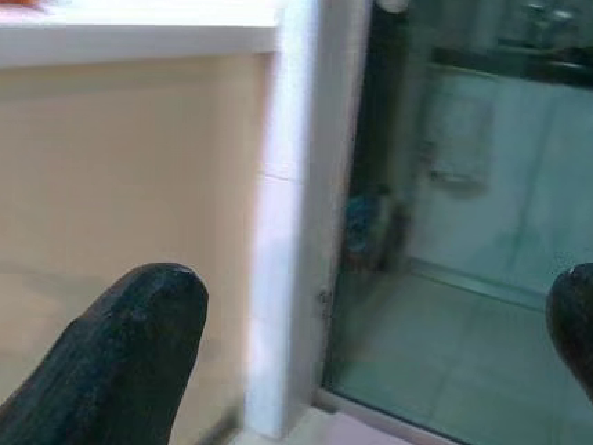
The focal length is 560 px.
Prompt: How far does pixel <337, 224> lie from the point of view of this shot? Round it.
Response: 101 cm.

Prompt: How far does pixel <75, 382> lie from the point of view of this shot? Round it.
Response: 6 cm.

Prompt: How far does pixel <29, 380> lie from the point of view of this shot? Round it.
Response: 7 cm.

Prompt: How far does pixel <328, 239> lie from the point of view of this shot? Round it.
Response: 101 cm.

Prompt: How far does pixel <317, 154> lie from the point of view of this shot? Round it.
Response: 90 cm.

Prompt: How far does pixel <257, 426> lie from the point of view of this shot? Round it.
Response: 113 cm.

